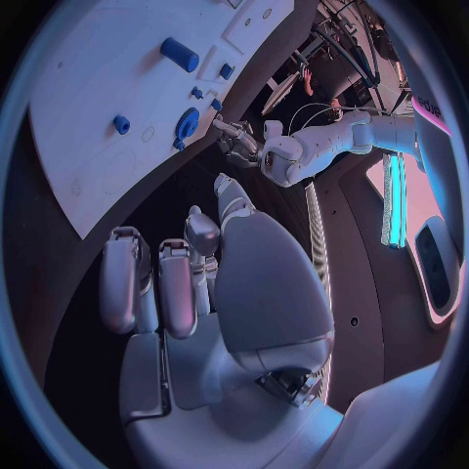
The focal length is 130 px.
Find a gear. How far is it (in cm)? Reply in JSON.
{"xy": [187, 123], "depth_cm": 21.2}
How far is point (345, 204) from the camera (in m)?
1.521
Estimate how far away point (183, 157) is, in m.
0.371
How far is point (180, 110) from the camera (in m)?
0.182
